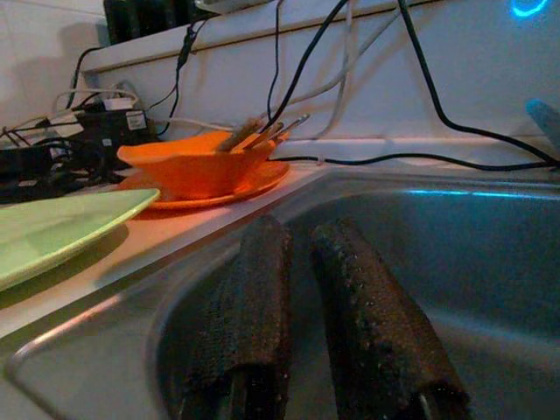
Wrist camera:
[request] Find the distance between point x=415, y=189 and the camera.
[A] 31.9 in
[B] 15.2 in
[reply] [B] 15.2 in
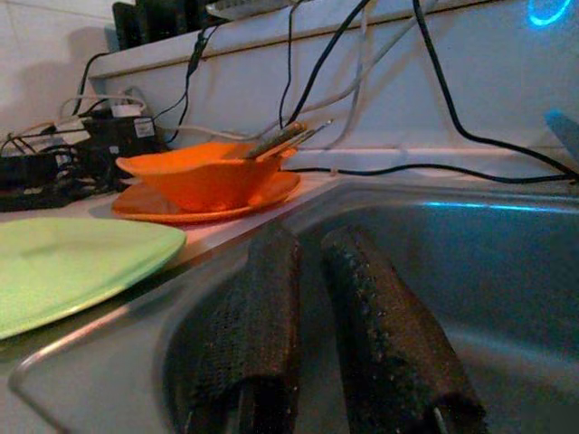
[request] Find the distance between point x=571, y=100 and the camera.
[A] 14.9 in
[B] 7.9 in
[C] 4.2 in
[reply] [A] 14.9 in
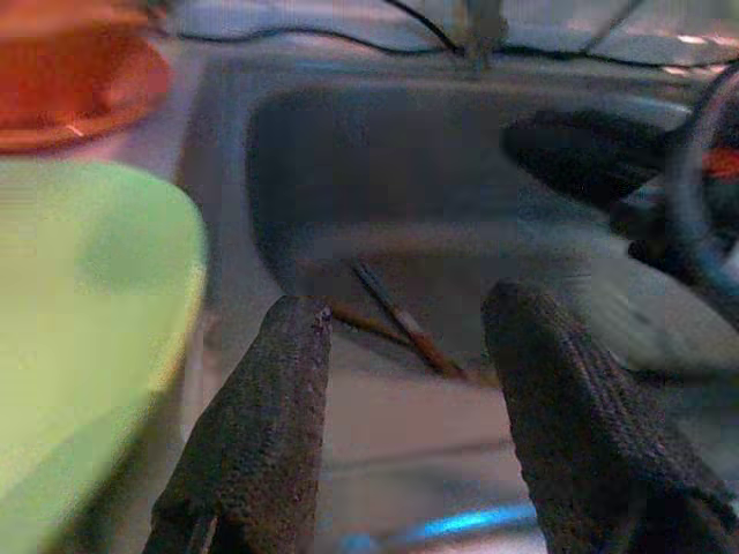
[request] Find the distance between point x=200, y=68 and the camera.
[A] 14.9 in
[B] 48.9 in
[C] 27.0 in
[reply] [A] 14.9 in
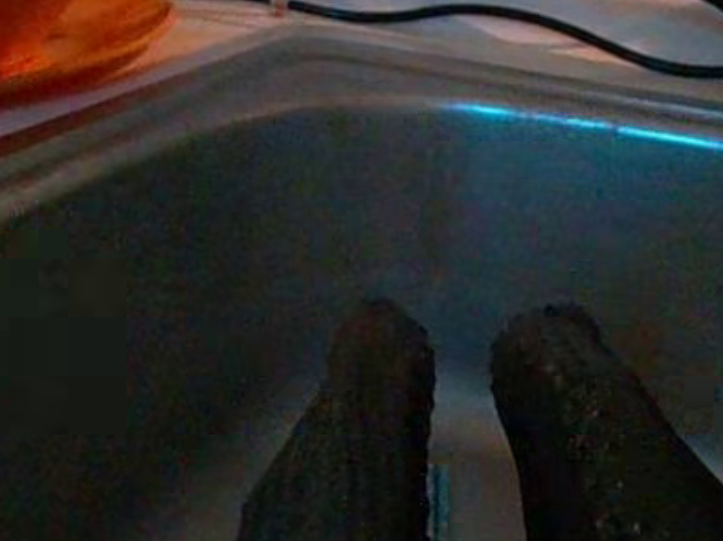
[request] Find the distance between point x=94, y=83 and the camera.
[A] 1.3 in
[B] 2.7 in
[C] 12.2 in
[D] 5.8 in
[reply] [C] 12.2 in
